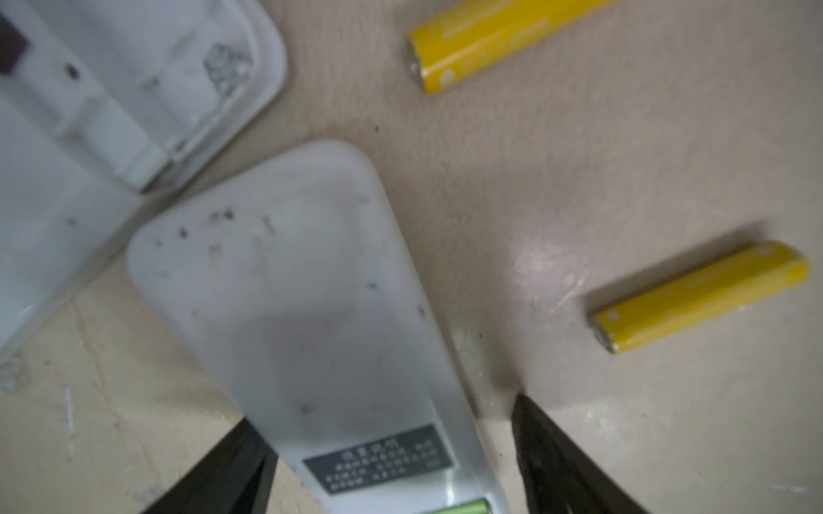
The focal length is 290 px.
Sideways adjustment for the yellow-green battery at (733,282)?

78 millimeters to the right

